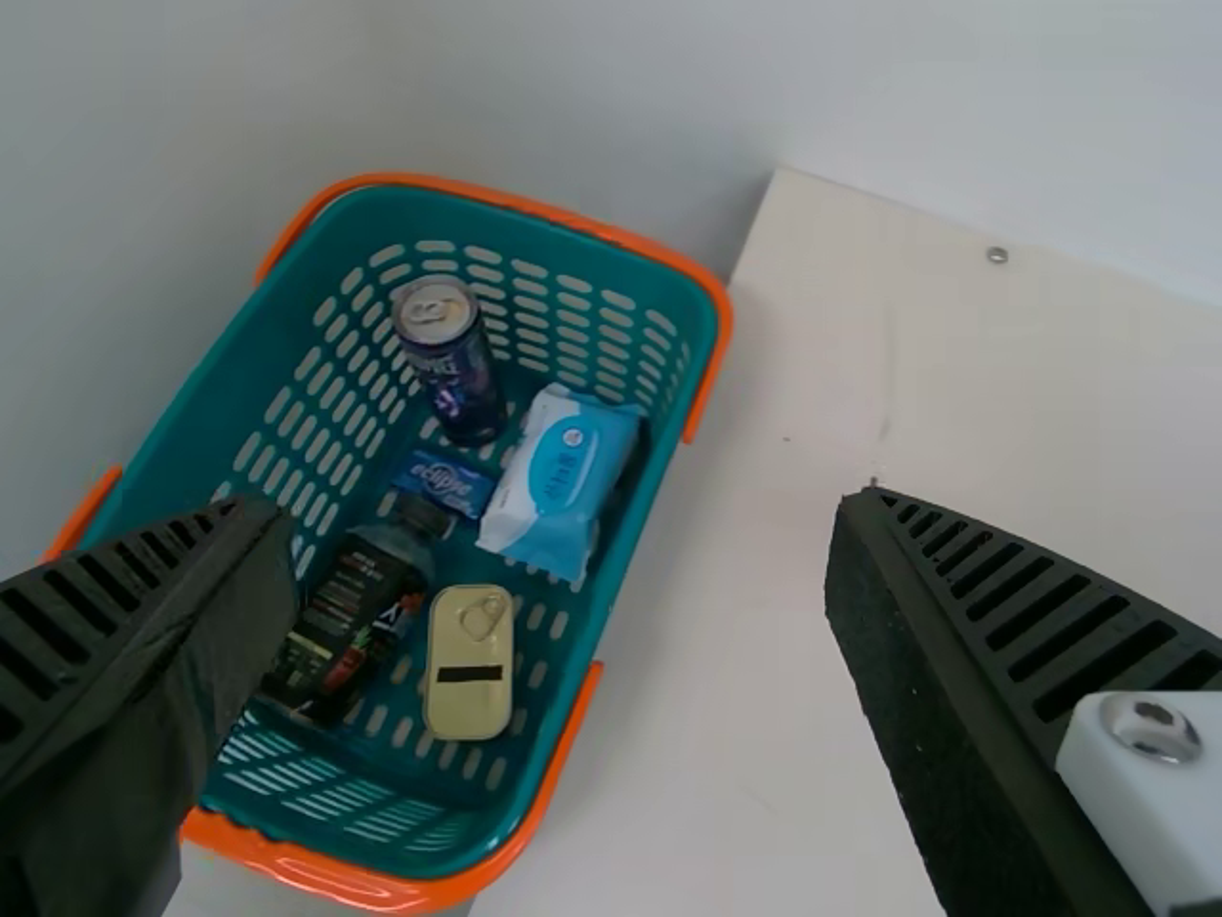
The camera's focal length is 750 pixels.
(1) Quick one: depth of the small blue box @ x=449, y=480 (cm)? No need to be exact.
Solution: 57
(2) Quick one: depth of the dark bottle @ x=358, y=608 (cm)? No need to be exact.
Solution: 49
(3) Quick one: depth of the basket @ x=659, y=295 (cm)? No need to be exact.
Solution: 48
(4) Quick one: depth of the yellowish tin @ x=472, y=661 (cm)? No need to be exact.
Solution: 49
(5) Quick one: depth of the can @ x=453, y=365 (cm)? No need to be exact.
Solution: 49
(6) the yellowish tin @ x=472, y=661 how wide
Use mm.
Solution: 56
